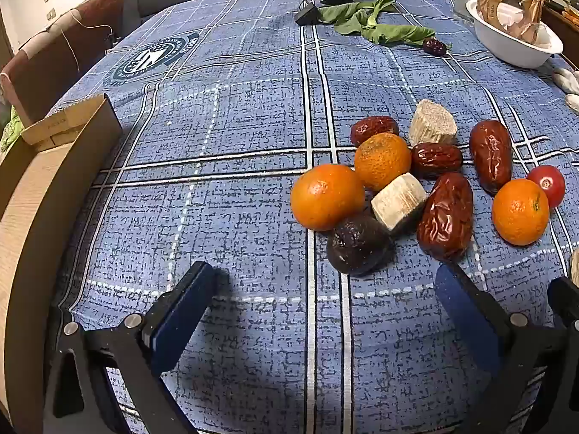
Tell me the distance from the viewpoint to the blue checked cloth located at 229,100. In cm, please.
~18.1 centimeters.
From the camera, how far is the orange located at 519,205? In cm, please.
~10.2 centimeters.
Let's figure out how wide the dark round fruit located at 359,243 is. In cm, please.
~2.6 centimeters.
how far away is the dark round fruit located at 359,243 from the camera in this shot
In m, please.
~0.100 meters.
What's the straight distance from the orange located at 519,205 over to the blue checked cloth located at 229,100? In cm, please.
~20.0 centimeters.
